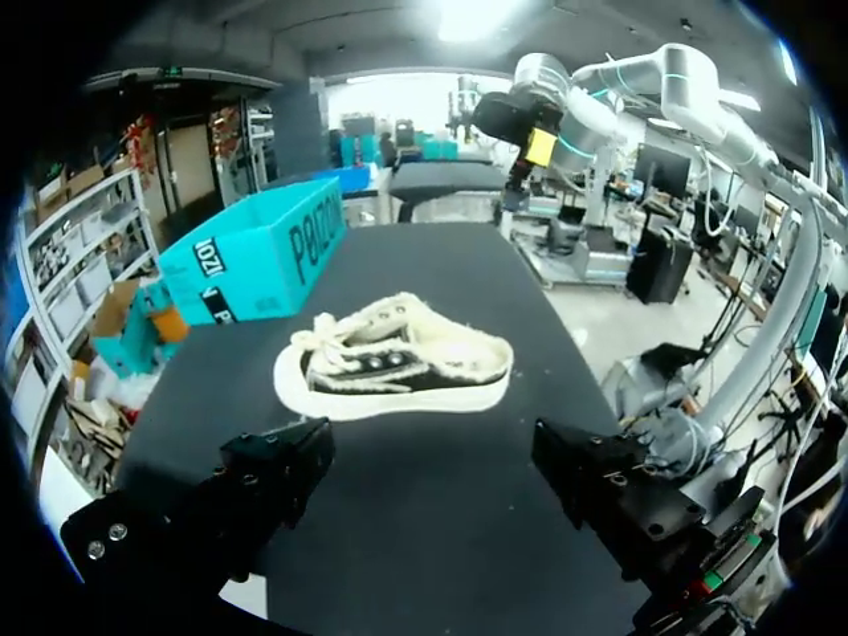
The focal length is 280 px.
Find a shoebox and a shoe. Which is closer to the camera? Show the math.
Shoebox: pixel (252, 264), depth ≈ 35.0 cm
Shoe: pixel (395, 357), depth ≈ 23.3 cm
Depths: 23.3 < 35.0
Answer: shoe
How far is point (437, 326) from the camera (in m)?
0.295
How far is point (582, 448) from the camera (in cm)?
7.1
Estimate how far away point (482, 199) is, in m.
1.280
